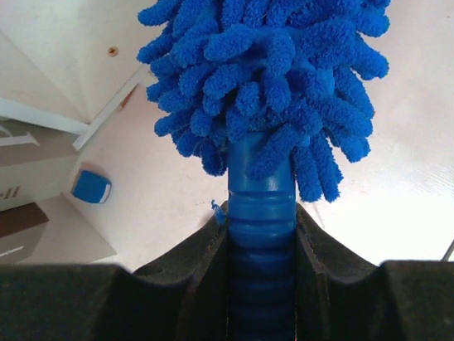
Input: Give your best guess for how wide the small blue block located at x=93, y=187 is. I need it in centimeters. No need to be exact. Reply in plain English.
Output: I'd estimate 5 centimeters.
